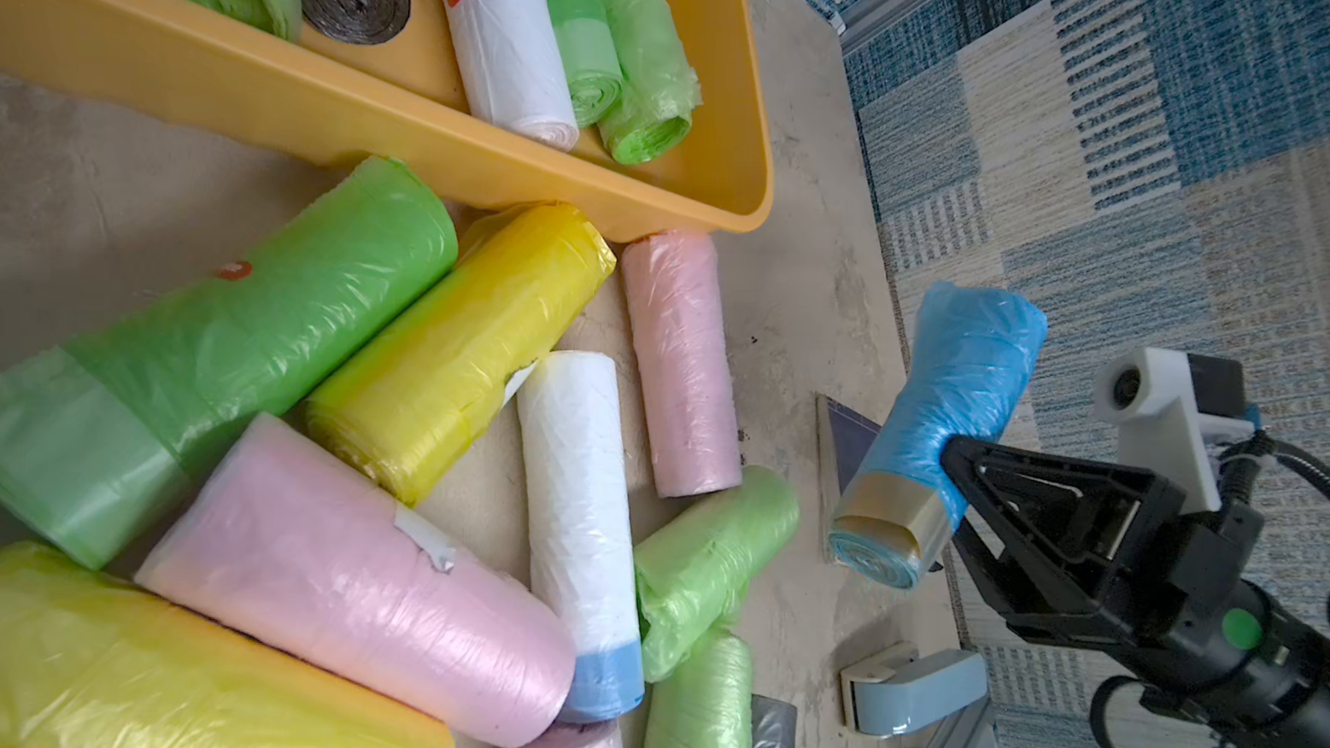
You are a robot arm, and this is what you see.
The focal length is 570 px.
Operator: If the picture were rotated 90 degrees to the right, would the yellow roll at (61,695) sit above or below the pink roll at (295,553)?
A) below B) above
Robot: B) above
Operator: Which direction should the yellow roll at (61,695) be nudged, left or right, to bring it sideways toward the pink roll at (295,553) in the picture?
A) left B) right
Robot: B) right
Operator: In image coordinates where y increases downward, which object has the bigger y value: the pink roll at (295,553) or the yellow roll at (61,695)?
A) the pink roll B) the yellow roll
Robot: B) the yellow roll
